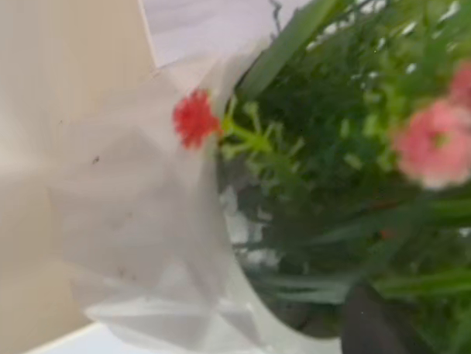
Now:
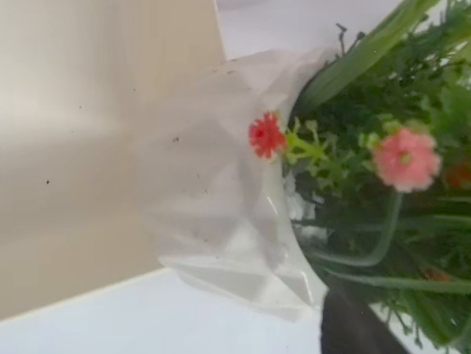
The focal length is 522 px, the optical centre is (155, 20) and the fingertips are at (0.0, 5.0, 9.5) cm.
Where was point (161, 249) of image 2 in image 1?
[86, 300]
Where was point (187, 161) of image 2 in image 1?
[110, 185]
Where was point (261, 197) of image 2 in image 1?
[193, 212]
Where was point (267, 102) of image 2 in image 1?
[196, 89]
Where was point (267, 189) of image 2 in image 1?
[200, 199]
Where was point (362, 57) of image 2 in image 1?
[300, 28]
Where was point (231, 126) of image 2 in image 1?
[156, 131]
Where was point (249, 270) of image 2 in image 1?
[187, 311]
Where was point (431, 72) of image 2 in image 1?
[379, 46]
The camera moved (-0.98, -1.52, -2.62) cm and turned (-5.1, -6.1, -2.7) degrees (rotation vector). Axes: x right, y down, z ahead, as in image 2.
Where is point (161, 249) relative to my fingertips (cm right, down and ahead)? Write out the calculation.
In image 1: (86, 300)
Lens distortion: small
Without the rotation = (86, 300) rotated by (5.1, 6.1, 2.7) degrees = (132, 238)
Shift in x = 132 - 161 = -29 px
Pixels from centre = 132 - 155 = -23 px
Depth = (focal length * move right - pixels from centre * move ahead) / shift = (522 * (-0.98) - (-23) * (-2.62)) / (-29) = (-511.56 - 60.26) / (-29) = -571.82 / (-29) = 19.7 cm
Right of the camera ≈ 0.2 cm
Down from the camera ≈ 8.1 cm
Offset = (right, down, depth) - fingertips = (0.2, 8.1, 19.7) - (0.0, 5.0, 9.5) = (0.2, 3.1, 10.2) cm
Between the fingers? no
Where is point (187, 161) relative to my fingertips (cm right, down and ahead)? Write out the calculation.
In image 1: (110, 185)
Lens distortion: small
Without the rotation = (110, 185) rotated by (5.1, 6.1, 2.7) degrees = (160, 134)
Shift in x = 160 - 187 = -27 px
Pixels from centre = 160 - 155 = 5 px
Depth = (focal length * move right - pixels from centre * move ahead) / shift = (522 * (-0.98) - 5 * (-2.62)) / (-27) = (-511.56 - (-13.1)) / (-27) = -498.46 / (-27) = 18.5 cm
Right of the camera ≈ 1.2 cm
Down from the camera ≈ 4.7 cm
Offset = (right, down, depth) - fingertips = (1.2, 4.7, 18.5) - (0.0, 5.0, 9.5) = (1.2, -0.3, 9.0) cm
Between the fingers? no
